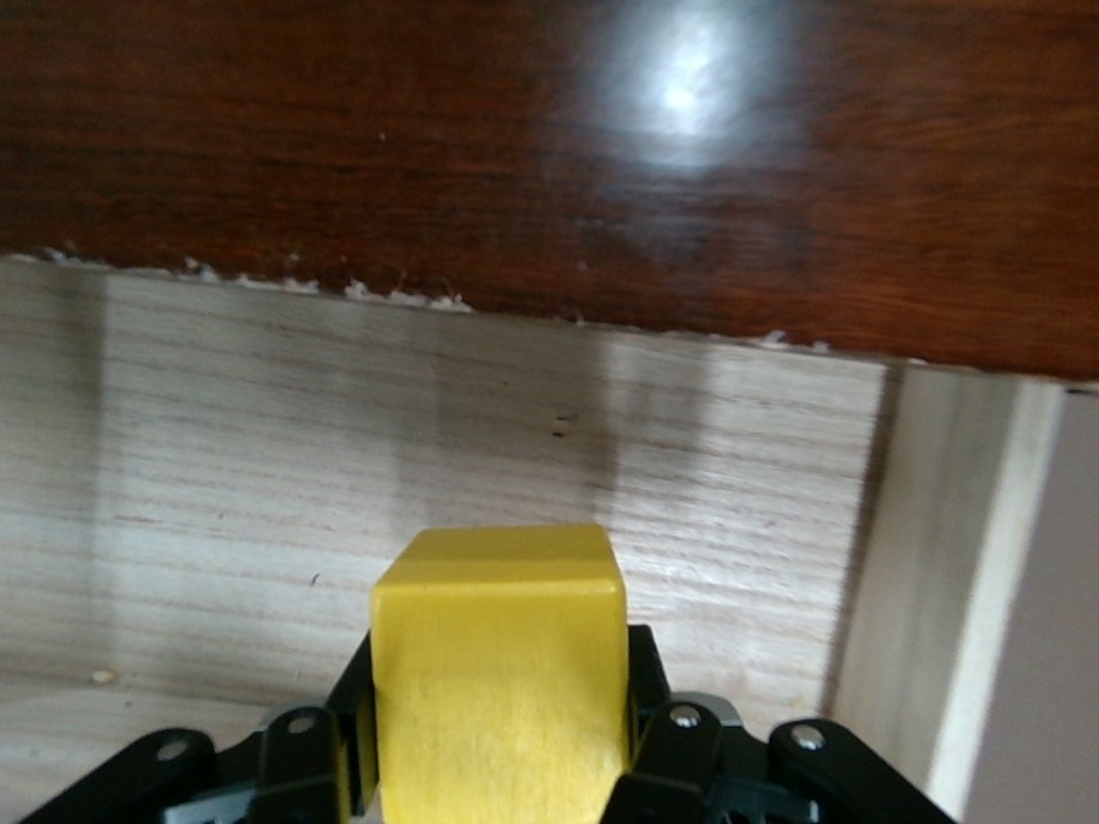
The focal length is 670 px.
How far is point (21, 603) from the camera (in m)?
0.210
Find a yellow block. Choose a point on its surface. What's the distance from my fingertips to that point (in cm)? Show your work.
Where the fingertips would meet: pixel (510, 656), depth ≈ 16.4 cm
Yellow block: pixel (498, 634), depth ≈ 12.9 cm
Ahead = object depth - fingertip depth = 12.9 - 16.4 = -3.5 cm
Right of the fingertips ≈ 0.0 cm
Down from the fingertips ≈ -1.7 cm
Straight-line distance = √(ahead² + right² + down²) = √((-3.5)² + 0.0² + (-1.7)²) = 3.9 cm
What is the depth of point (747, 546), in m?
0.206
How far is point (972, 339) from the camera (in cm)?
11.3
